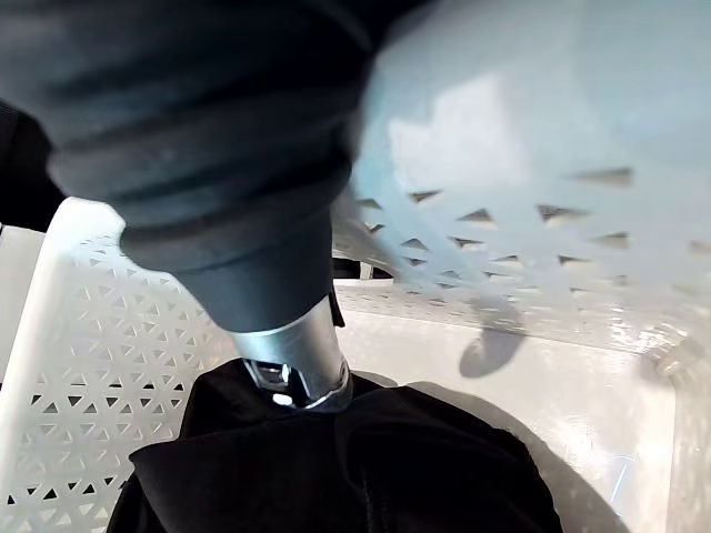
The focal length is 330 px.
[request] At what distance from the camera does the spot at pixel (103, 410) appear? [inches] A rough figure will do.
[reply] 7 in
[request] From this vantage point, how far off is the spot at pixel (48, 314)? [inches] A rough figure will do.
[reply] 6 in
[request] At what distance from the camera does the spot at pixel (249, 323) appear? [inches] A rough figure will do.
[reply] 3 in
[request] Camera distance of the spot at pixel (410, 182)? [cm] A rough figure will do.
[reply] 7 cm
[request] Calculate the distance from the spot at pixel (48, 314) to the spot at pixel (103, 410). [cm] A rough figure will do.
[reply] 6 cm
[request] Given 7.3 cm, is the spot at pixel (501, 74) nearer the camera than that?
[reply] yes
